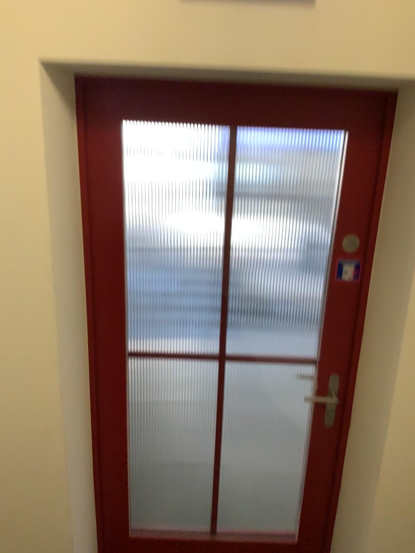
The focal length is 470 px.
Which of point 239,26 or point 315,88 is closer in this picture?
point 239,26

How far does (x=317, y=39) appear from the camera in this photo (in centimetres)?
115

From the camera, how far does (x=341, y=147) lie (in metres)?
1.57

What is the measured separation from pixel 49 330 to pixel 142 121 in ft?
2.41

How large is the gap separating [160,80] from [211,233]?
1.80ft

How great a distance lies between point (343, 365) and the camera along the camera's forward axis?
1796mm

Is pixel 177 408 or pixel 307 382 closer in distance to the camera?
pixel 307 382

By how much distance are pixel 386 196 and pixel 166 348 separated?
3.23 feet

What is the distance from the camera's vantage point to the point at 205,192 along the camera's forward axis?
1.66 meters

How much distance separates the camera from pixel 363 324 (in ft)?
5.69

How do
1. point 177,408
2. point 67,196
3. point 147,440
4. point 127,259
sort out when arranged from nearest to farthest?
point 67,196, point 127,259, point 147,440, point 177,408

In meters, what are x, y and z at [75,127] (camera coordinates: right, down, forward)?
(-0.43, -0.48, 1.52)

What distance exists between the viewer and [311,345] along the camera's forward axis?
291 cm

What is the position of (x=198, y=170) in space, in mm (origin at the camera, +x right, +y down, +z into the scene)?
(-33, -365, 1628)

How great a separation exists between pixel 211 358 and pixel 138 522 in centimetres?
117

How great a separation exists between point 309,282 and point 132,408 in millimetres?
1543

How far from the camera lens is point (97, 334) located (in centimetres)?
176

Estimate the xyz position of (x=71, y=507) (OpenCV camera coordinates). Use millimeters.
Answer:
(-473, 803, 1606)

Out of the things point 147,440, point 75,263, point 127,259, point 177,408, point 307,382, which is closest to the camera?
point 75,263

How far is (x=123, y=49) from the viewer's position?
1155 mm

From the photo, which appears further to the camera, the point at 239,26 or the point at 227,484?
the point at 227,484

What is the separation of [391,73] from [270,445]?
2.28 meters

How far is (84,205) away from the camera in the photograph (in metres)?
1.61
